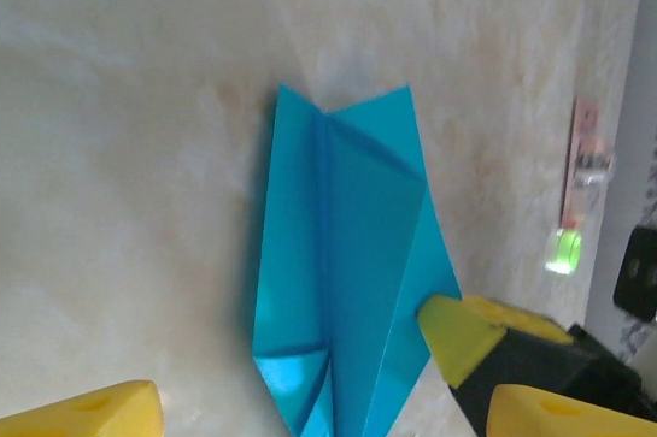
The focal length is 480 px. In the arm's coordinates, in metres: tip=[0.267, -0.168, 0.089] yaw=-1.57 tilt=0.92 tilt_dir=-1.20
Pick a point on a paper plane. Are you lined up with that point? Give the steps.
Paper plane: pixel (348, 290)
Going straight down, the gripper lands at: (127, 320)
Error right in the image ~ 0.078 m
Error up in the image ~ -0.003 m
Image right, in the arm's axes = (cos(yaw), sin(yaw)) = (cos(-1.57), sin(-1.57)) = (0.001, -1.000)
Image up, in the arm's axes = (-sin(yaw), cos(yaw)) = (1.000, 0.001)
Move = error right * image right + error up * image up = 0.078 * (0.001, -1.000) + (-0.003) * (1.000, 0.001) = (-0.003, -0.078) m
Goal = tip + move = (0.267, -0.168) + (-0.003, -0.078) = (0.264, -0.246) m
Distance to move = sqrt((-0.003)**2 + (-0.078)**2) = 0.078 m
Lined up (within 0.02 m)? 0.078 >= 0.02, so no
